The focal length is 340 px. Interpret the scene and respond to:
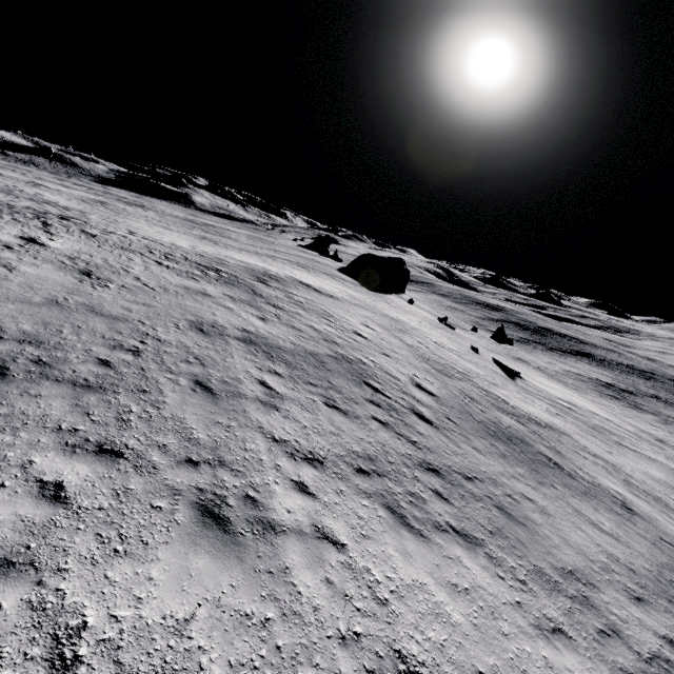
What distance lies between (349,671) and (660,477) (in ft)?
80.0

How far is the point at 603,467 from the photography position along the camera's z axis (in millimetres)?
16875

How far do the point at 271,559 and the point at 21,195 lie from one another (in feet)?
162

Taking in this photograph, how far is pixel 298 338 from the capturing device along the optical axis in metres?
15.5

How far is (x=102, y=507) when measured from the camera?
199 inches

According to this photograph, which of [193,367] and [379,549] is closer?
[379,549]

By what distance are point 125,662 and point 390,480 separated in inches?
245

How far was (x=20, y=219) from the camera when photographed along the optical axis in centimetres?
1922

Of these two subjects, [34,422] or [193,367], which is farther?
[193,367]

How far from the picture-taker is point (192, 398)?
8.34 metres

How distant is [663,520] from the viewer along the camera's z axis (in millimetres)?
13969

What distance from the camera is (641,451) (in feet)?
79.3

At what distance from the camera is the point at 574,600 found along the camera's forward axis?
7.71 meters

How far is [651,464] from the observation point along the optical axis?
2139cm

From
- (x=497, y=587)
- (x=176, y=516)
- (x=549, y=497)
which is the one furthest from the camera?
(x=549, y=497)

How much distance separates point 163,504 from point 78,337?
242 inches

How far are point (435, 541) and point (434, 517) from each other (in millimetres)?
775

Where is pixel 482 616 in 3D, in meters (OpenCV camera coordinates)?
(2.66, 5.09, 6.14)

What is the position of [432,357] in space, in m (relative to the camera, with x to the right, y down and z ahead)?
(6.33, 1.36, 22.39)

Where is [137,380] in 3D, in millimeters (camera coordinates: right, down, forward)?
(-4872, 1067, 8227)

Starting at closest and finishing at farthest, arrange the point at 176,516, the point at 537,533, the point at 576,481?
1. the point at 176,516
2. the point at 537,533
3. the point at 576,481

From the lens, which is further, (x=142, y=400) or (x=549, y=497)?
(x=549, y=497)

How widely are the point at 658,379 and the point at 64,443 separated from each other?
102m
